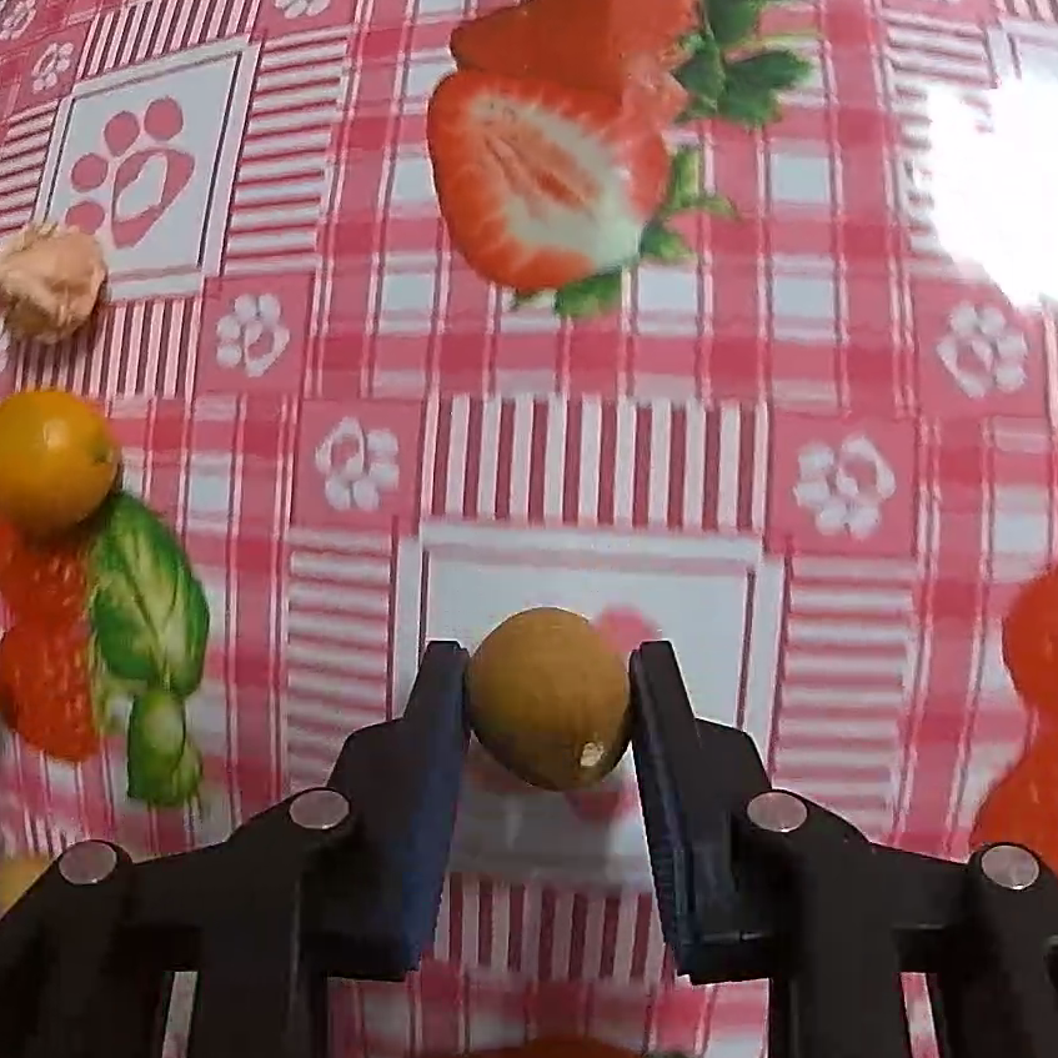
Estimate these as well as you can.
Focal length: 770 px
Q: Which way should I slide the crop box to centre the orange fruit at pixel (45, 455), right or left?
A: left
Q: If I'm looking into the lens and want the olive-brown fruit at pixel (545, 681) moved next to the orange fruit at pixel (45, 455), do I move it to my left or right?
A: right
